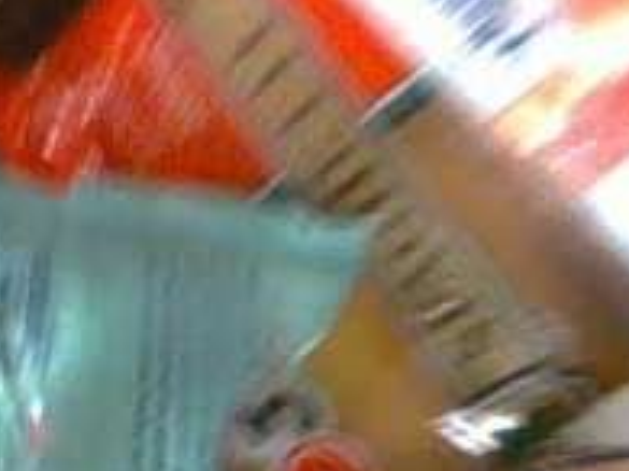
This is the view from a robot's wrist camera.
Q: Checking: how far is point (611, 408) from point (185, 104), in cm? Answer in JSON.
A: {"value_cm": 8.4}
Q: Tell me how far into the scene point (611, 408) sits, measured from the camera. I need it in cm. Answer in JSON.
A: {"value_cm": 17.3}
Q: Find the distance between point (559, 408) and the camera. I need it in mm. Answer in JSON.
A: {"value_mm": 176}
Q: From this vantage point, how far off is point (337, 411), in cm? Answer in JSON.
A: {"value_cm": 18.5}
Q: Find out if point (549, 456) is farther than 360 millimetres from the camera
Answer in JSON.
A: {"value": false}
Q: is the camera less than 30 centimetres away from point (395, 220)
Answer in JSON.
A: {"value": true}
